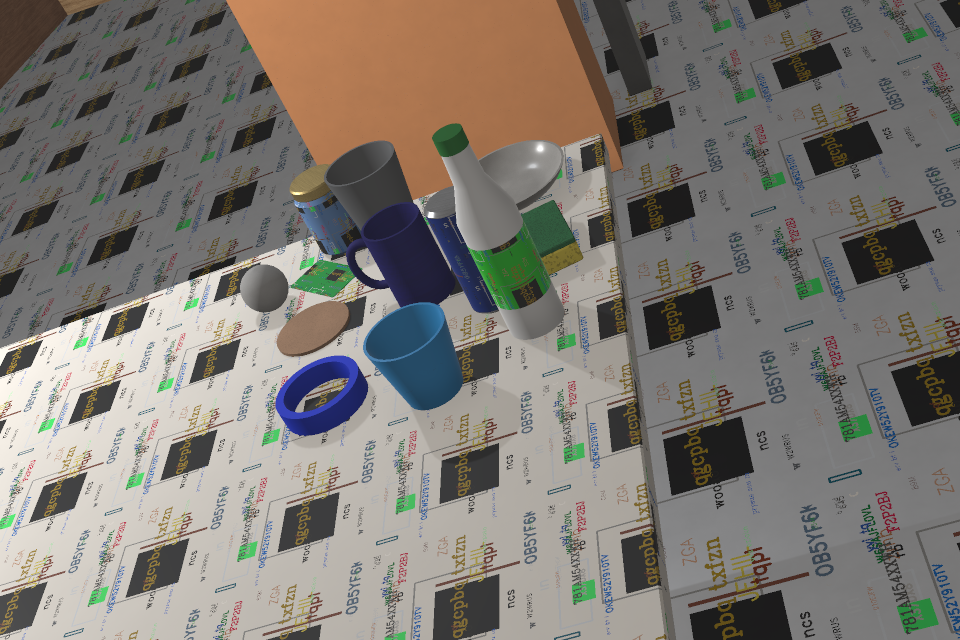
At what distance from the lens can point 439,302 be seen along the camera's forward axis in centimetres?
146.5

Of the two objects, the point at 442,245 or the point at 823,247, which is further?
the point at 823,247

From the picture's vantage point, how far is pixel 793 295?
2.233 meters

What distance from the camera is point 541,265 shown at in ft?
4.335

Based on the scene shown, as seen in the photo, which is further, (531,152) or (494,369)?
(531,152)

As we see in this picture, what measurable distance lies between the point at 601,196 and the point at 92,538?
657 mm

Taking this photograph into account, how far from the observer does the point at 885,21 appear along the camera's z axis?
2.814 m

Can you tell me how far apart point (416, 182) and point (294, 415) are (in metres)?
1.479

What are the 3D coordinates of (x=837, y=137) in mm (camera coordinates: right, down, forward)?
(677, -346, 2547)

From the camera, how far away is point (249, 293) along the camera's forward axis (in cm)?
156.7

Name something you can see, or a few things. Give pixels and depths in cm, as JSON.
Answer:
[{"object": "cup", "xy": [369, 188], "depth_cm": 152.9}, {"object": "bottle", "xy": [499, 241], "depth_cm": 127.8}]

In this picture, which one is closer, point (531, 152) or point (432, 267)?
point (432, 267)

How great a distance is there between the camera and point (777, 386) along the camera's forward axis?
207.7 centimetres

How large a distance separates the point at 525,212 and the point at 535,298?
24.7 centimetres

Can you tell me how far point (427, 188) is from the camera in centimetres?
280.0

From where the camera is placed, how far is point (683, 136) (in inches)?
109.34

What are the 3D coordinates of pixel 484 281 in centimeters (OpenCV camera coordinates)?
(0.5, -4.0, 138.2)

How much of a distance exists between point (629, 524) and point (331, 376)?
0.451m
